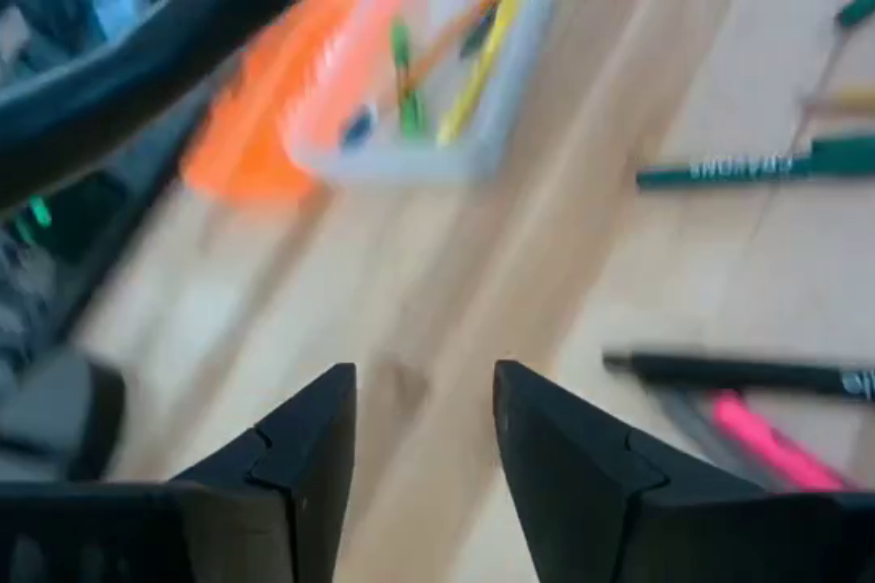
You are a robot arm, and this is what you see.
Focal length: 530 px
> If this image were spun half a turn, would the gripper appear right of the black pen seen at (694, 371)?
Yes.
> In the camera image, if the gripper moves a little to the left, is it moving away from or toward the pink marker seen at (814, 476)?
Away from.
